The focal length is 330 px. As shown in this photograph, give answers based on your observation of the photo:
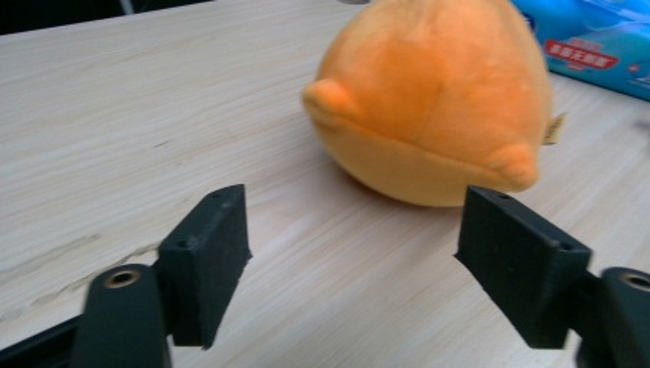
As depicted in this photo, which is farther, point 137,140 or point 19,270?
point 137,140

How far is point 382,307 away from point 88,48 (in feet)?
1.212

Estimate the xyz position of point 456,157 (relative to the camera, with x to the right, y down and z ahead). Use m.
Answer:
(0.056, -0.012, 0.142)

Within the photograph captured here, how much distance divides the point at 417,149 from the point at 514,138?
1.58 inches

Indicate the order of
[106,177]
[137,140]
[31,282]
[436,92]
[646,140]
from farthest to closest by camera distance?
1. [646,140]
2. [137,140]
3. [106,177]
4. [31,282]
5. [436,92]

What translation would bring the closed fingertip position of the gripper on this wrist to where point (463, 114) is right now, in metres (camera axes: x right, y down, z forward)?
(0.048, -0.036, 0.024)

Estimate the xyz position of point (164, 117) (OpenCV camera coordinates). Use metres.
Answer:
(-0.124, -0.052, 0.256)

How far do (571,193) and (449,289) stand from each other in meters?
0.121

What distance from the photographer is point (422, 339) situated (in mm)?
149

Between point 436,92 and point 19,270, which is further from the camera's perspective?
point 19,270

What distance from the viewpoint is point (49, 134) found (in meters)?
0.236

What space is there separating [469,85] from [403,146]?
36 mm

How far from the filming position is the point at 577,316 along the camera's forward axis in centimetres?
6.7

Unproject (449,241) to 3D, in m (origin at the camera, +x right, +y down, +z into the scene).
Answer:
(0.070, 0.032, 0.187)

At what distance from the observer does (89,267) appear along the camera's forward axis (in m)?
0.166

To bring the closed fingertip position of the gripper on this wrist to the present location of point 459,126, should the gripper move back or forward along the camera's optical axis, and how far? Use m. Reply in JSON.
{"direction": "forward", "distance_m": 0.025}

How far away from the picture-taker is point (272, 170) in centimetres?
22.0

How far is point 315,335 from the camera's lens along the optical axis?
14.9 cm

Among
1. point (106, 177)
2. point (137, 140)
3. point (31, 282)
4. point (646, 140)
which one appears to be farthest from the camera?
point (646, 140)

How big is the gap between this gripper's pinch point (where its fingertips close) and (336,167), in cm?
11.2

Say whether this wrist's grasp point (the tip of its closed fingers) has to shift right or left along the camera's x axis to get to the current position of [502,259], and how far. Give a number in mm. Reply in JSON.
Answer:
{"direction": "right", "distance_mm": 34}

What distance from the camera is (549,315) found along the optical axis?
7.0 centimetres

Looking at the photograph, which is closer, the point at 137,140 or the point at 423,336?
the point at 423,336

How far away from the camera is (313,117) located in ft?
0.524

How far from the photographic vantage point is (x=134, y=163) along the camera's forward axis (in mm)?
220

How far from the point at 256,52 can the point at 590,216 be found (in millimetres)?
310

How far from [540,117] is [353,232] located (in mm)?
107
